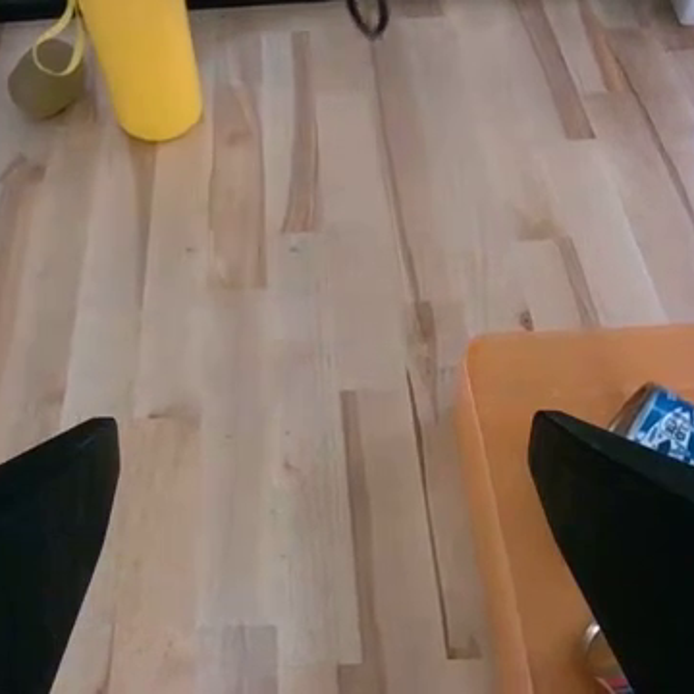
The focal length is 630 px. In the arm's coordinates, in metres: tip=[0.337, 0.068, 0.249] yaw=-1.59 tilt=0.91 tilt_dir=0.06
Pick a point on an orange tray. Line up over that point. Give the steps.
Orange tray: at (573, 386)
Spot straight below the gripper: (351, 628)
Gap right in the image ~ 0.142 m
Gap up in the image ~ 0.132 m
Image right, in the arm's axes = (cos(yaw), sin(yaw)) = (cos(-1.59), sin(-1.59)) = (-0.019, -1.000)
Image up, in the arm's axes = (-sin(yaw), cos(yaw)) = (1.000, -0.019)
Move = gap right * image right + gap up * image up = 0.142 * (-0.019, -1.000) + 0.132 * (1.000, -0.019) = (0.129, -0.145) m
Goal = tip + move = (0.337, 0.068) + (0.129, -0.145) = (0.466, -0.077) m
Distance to move = sqrt(0.129**2 + (-0.145)**2) = 0.194 m
Already lined up (within 0.02 m)? 0.194 >= 0.02, so no
